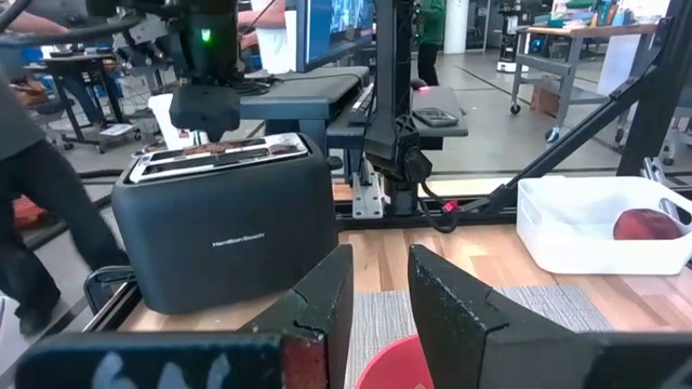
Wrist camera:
is the red apple at (647,225) closer than 30 inches to the camera Yes.
is point (388,19) closer than 8 inches to the camera No.
is point (38,65) closer than 220 inches to the camera Yes.
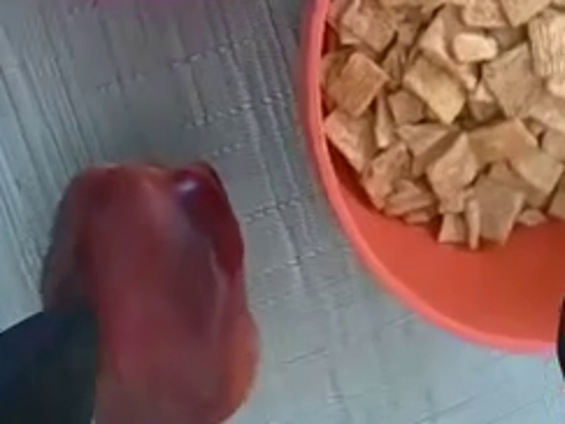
is point (422,406) closer than 6 inches to the camera No.
is the red apple at (156,294) closer than 5.8 inches to the camera No.
is point (373,287) closer than 7 inches to the camera No.
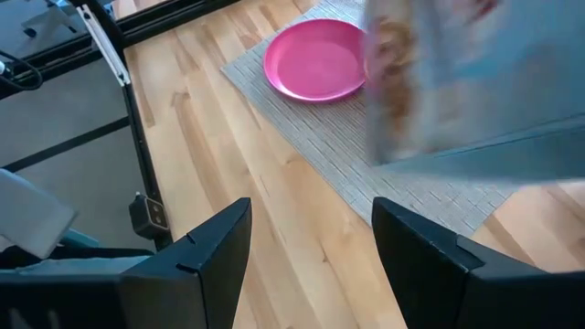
is the grey mat at (402,190) closer than 8 inches to the camera No.
is point (479,258) closer than 2 inches to the camera No.
is point (352,172) closer than 20 inches to the camera Yes.
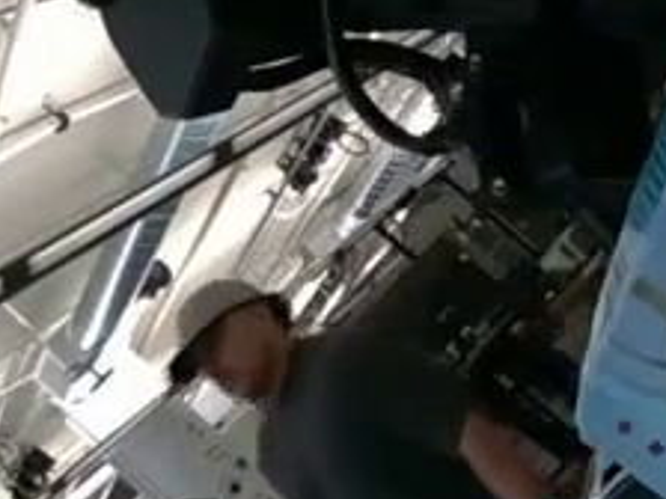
is point (93,408) closer than 450 inches to the camera Yes.
is point (325,200) closer than 91 inches to the camera No.
is point (322,265) closer than 93 inches to the camera No.
